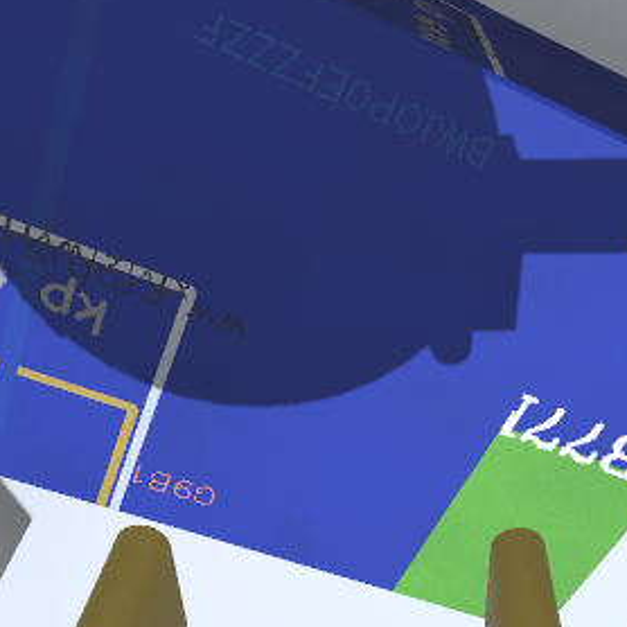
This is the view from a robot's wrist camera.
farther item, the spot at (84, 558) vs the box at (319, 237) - The spot at (84, 558)
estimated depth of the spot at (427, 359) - 136 millimetres
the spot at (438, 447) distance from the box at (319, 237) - 48 millimetres
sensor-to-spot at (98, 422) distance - 150 millimetres
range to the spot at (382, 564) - 164 millimetres
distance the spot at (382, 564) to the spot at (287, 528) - 22 millimetres
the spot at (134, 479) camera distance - 156 millimetres
